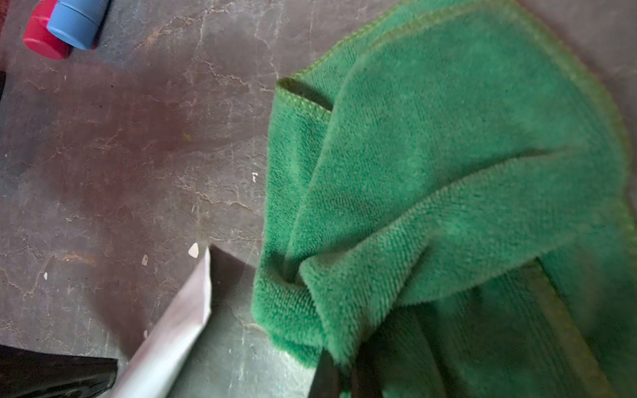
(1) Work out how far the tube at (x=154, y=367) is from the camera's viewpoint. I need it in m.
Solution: Somewhere near 0.149 m.
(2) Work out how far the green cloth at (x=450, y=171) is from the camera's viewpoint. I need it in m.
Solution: Somewhere near 0.097 m.
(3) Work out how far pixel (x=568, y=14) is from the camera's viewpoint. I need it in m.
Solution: Somewhere near 0.094 m.
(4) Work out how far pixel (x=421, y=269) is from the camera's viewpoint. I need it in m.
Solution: Somewhere near 0.085 m.
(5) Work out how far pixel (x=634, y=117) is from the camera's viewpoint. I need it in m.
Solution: Somewhere near 0.081 m.
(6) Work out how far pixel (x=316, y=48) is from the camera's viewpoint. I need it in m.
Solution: Somewhere near 0.151 m.
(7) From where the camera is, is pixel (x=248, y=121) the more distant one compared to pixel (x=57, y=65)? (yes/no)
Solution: no
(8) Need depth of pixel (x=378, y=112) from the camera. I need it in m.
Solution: 0.109 m.
